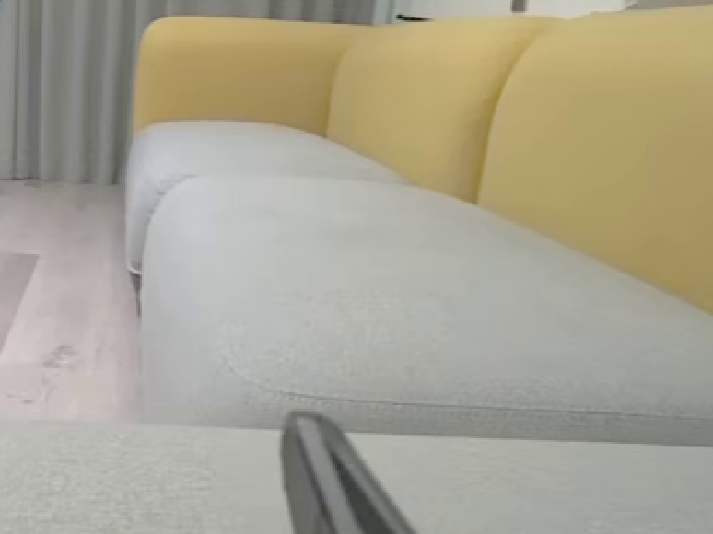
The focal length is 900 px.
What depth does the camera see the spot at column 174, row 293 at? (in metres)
1.045
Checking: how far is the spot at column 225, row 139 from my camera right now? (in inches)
89.2
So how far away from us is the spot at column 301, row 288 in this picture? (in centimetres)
89.4
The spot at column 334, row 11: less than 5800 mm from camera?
yes
